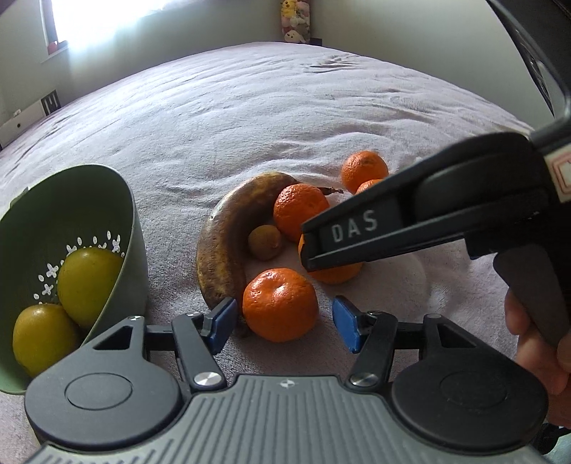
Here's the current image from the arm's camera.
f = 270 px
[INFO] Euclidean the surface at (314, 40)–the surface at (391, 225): 259.5 cm.
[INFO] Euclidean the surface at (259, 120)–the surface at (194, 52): 196.0 cm.
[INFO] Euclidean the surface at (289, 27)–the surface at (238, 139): 226.2 cm.
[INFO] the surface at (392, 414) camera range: 4.7 cm.
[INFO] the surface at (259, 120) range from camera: 37.4 cm.
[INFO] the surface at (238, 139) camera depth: 33.0 cm.
